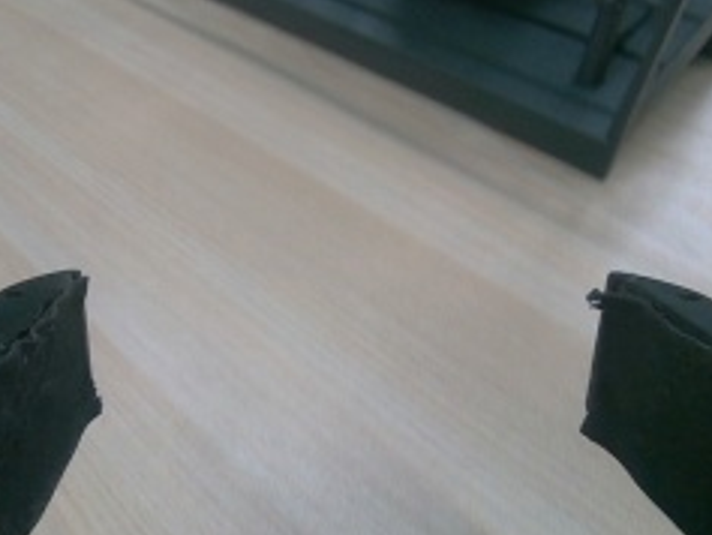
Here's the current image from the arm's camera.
What is the depth value of the basket at (482, 34)?
A: 229mm
B: 368mm
A
From the camera, how far is the point at (617, 4)?
A: 191mm
B: 405mm
C: 861mm
D: 1831mm
A
How far back from the lens is the point at (169, 518)?
A: 83mm
B: 204mm
C: 53mm
D: 130mm
D
Can you tell how far the point at (569, 314) is from the camera?
A: 172mm
B: 85mm
C: 42mm
D: 351mm
A
